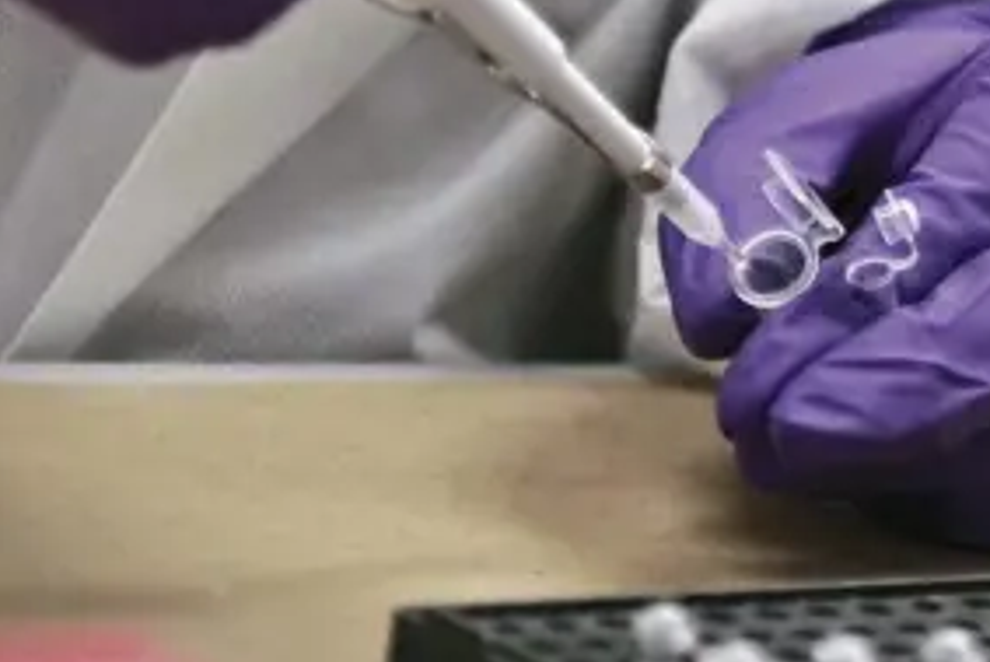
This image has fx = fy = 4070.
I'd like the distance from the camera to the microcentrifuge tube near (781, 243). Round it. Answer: 70 centimetres
